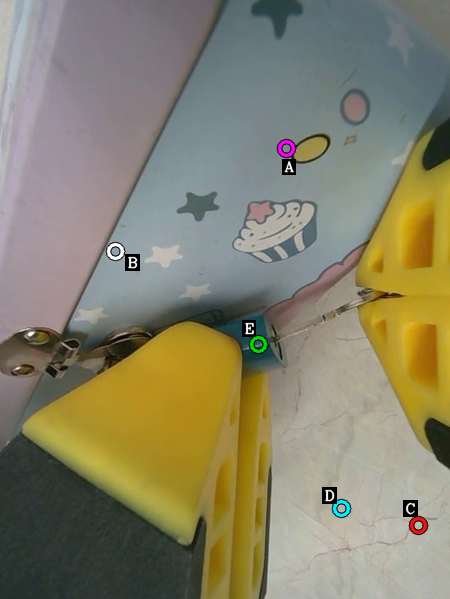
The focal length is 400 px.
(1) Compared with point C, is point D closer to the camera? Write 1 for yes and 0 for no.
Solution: 0
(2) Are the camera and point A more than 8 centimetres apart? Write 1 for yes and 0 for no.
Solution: 0
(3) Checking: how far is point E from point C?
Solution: approx 12.9 centimetres
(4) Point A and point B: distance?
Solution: Estimated: 3.5 centimetres.
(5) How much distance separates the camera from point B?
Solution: I'd estimate 7.3 centimetres.
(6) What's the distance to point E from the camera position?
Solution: Roughly 8.5 centimetres.
